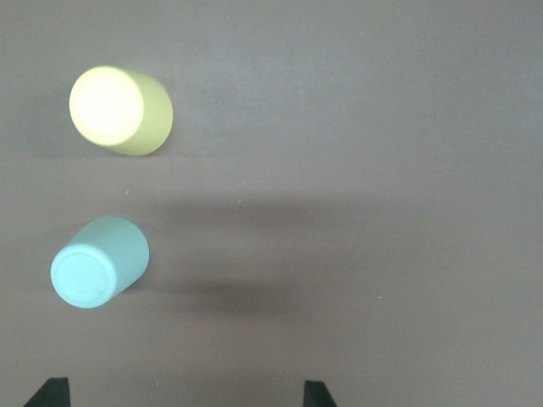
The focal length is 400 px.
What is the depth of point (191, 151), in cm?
37.9
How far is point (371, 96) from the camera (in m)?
0.359
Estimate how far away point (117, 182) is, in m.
0.390
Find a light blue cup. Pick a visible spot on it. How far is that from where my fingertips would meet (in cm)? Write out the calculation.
Where the fingertips would meet: pixel (190, 390), depth ≈ 16.4 cm
Light blue cup: pixel (104, 259), depth ≈ 32.1 cm
Forward = object depth − fingertip depth = 32.1 − 16.4 = 15.7 cm
Right of the fingertips ≈ -8.0 cm
Down from the fingertips ≈ -4.8 cm
Straight-line distance = √(forward² + right² + down²) = √(15.7² + (-8.0)² + (-4.8)²) = 18.3 cm
